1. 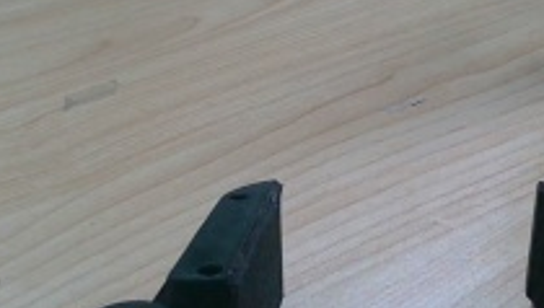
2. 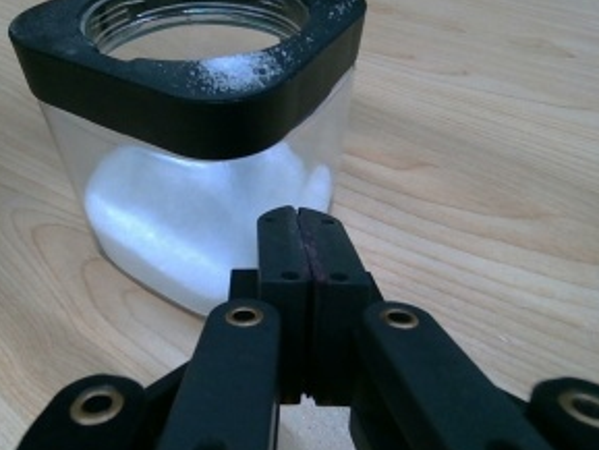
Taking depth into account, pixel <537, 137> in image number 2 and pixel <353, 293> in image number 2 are 189 mm apart.
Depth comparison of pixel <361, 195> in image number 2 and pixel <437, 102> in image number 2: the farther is pixel <437, 102> in image number 2.
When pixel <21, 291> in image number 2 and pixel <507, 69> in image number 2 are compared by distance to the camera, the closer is pixel <21, 291> in image number 2.
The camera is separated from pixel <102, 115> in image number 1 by 229 mm.
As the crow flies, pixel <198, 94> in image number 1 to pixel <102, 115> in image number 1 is 37 mm.
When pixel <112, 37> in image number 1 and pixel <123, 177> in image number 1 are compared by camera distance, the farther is pixel <112, 37> in image number 1.
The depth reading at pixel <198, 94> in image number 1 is 234 mm.
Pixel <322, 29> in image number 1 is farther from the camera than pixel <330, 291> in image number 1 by 113 mm.
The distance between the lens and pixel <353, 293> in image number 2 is 78 mm.
